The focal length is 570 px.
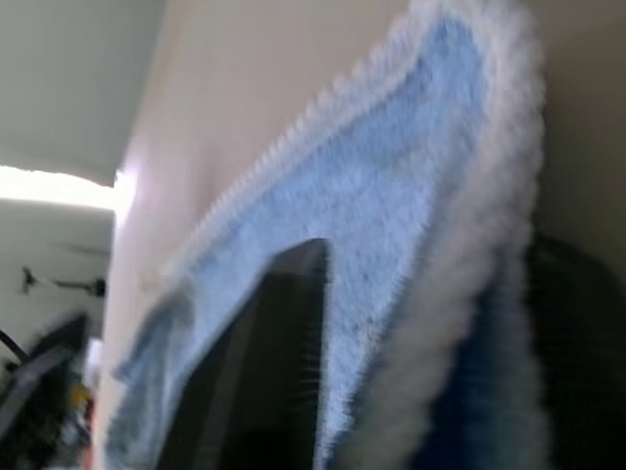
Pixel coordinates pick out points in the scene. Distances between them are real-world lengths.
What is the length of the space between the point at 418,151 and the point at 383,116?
0.02 metres

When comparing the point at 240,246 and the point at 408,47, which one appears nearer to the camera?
the point at 408,47

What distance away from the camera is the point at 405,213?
12.0cm

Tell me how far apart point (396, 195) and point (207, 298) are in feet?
0.52

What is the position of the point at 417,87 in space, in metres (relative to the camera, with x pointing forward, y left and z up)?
(0.115, -0.021, 0.030)

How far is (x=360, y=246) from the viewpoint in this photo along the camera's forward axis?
0.446ft

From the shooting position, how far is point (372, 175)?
0.444ft

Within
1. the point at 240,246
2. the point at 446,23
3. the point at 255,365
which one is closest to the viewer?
the point at 255,365

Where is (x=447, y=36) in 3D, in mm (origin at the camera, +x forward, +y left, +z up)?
(102, -25, 37)

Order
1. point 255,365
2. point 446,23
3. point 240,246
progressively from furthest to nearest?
point 240,246 → point 446,23 → point 255,365

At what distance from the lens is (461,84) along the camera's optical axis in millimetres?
96

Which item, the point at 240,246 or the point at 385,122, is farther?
the point at 240,246

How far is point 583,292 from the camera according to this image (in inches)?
2.60

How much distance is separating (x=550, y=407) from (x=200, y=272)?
22.1 centimetres

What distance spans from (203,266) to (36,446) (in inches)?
6.13

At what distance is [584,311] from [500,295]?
1.1 cm

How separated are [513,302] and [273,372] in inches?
1.27

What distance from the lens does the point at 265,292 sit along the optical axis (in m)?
0.08

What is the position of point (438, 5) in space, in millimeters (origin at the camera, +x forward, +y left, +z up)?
(105, -24, 44)

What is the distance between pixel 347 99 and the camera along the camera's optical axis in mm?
144

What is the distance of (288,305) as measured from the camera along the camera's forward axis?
0.242ft

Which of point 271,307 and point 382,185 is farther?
point 382,185

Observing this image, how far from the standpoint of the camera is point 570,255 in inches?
2.79
